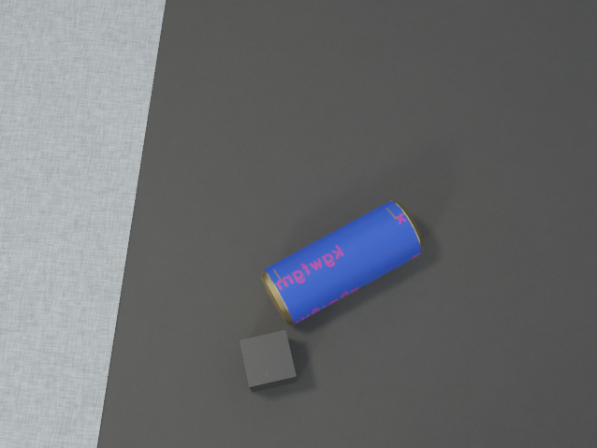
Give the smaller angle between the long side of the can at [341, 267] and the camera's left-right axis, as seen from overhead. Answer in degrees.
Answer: 29°
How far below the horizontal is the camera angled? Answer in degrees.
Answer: 73°
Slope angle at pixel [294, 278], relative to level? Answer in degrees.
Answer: 5°
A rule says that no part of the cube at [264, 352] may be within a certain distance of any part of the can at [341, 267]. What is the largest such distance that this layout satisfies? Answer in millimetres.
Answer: 8 mm
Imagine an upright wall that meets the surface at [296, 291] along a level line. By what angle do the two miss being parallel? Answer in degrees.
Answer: 72°
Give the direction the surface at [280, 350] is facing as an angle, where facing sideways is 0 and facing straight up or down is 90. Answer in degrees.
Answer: 90°
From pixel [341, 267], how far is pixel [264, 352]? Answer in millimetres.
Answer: 94 mm
